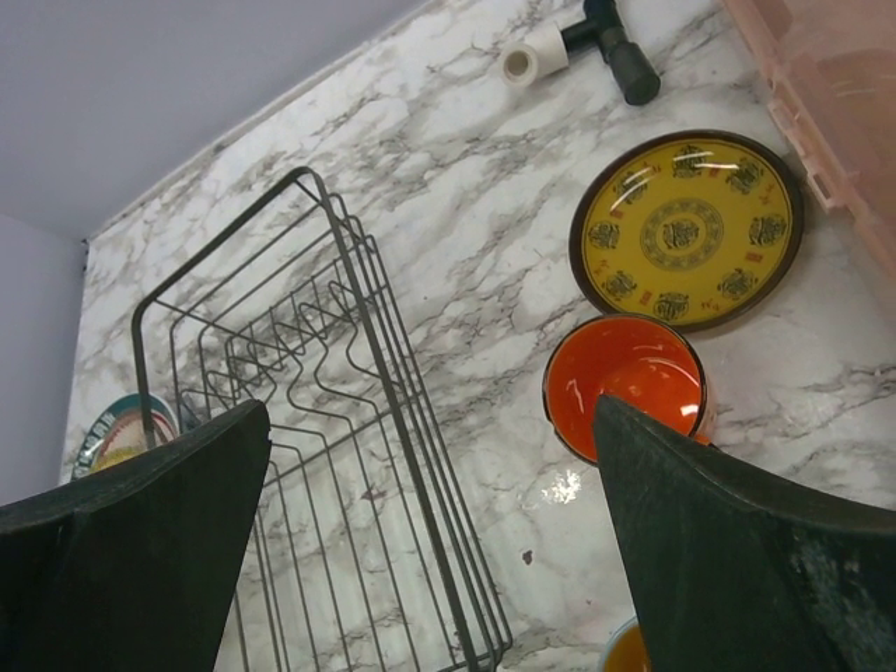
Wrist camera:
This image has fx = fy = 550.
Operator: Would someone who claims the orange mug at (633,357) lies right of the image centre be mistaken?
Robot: no
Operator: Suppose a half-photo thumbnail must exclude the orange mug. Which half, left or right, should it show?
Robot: left
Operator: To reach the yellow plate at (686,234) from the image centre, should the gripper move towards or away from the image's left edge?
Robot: away from
